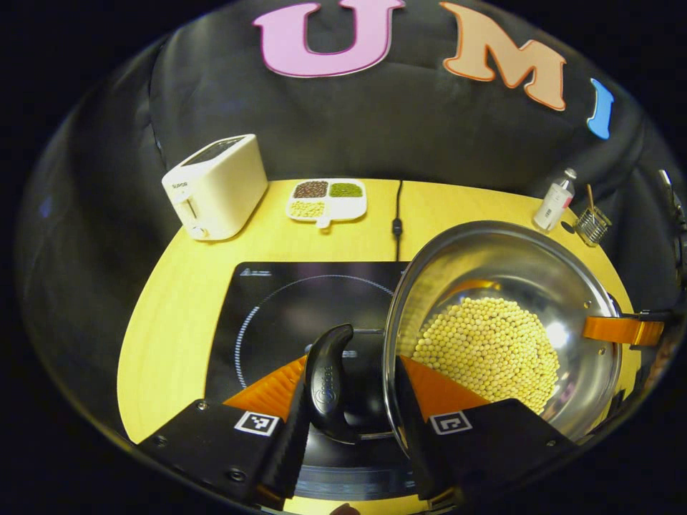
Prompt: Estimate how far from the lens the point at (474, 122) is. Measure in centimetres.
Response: 34.9

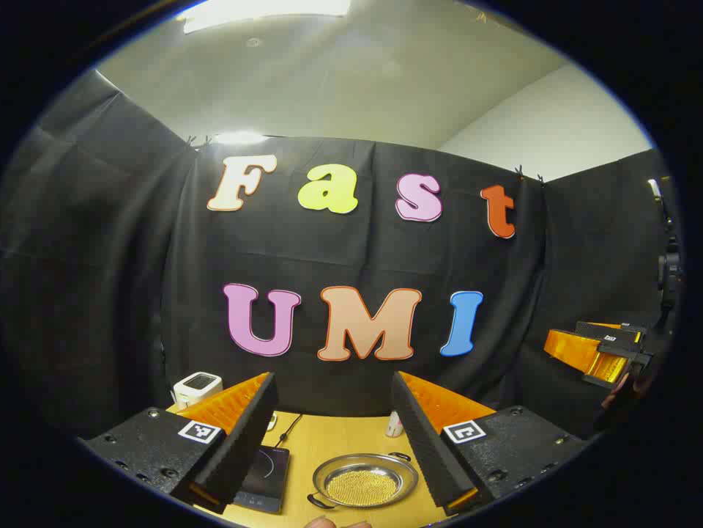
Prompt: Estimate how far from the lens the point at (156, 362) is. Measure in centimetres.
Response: 65.6

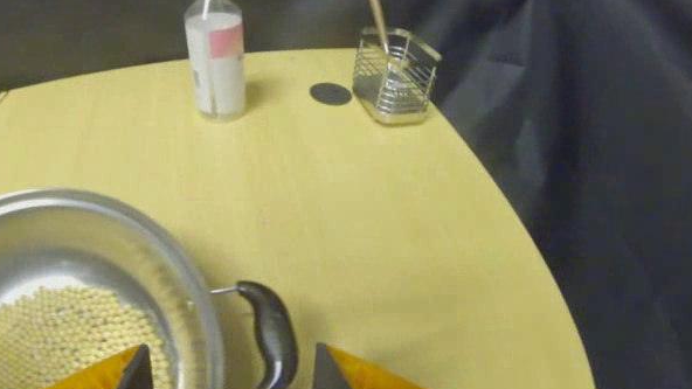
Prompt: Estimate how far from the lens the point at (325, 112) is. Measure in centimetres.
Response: 45.3

